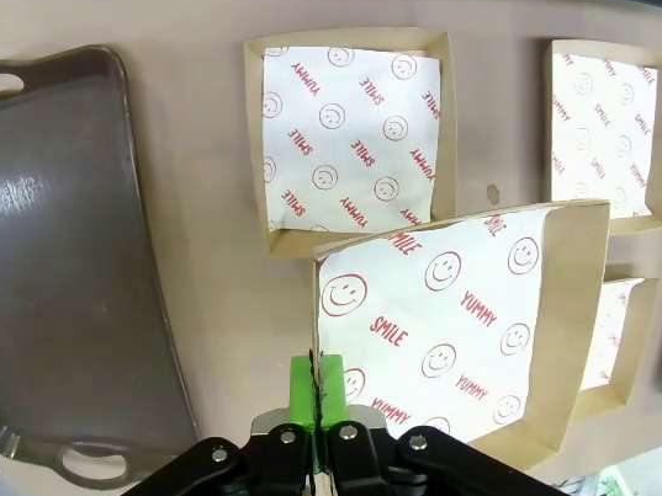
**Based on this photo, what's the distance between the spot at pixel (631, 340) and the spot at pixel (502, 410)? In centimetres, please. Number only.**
28.1

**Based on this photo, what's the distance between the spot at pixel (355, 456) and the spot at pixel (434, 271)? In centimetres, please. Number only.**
8.1

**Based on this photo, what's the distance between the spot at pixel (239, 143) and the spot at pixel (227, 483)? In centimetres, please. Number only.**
25.4

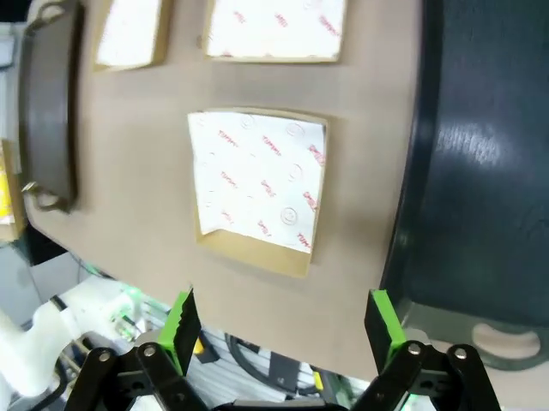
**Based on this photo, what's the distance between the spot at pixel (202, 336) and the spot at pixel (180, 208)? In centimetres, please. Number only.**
38.6

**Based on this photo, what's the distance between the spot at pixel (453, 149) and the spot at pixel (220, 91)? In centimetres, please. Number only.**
22.5

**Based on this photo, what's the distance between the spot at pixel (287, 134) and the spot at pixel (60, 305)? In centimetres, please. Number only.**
65.5

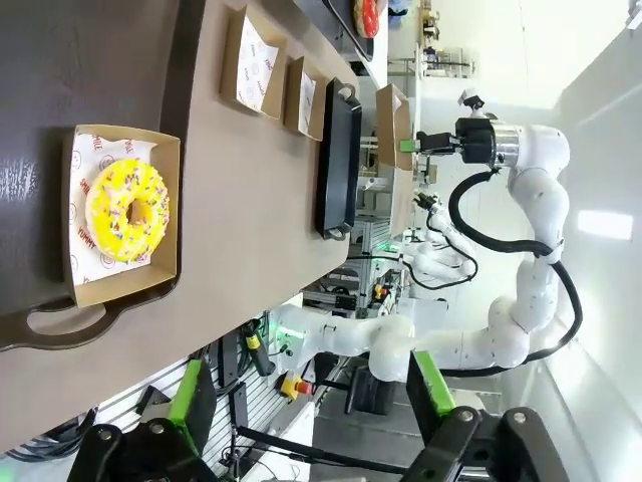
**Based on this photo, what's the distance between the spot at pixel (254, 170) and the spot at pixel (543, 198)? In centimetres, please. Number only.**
52.0

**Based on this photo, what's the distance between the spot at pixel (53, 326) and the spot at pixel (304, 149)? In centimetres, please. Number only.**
59.4

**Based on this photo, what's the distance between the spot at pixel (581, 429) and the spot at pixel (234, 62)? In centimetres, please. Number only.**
342.0

